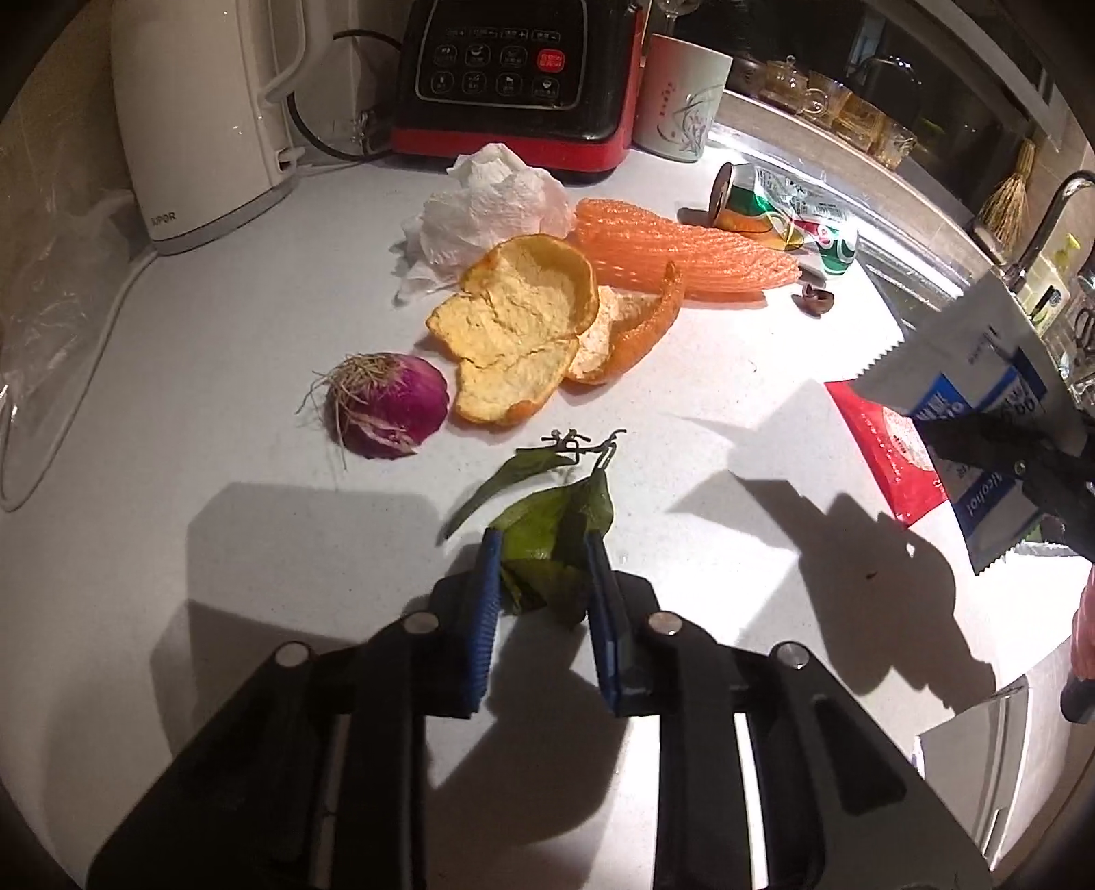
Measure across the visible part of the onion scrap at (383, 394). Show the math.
Real span ~ 3.7 cm
Edge pixels: (376, 352), (395, 458)
Span in pixels = sqrt((395 - 376)**2 + (458 - 352)**2) = 108 px
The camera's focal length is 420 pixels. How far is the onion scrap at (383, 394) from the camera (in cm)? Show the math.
Depth = focal length * real span / span in pixels = 420 * 3.7 / 108 = 14.4 cm
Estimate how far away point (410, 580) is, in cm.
12.0
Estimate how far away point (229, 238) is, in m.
0.21
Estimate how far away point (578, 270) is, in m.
0.16
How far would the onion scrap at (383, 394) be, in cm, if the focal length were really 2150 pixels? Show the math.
Depth = focal length * real span / span in pixels = 2150 * 3.7 / 108 = 73.7 cm
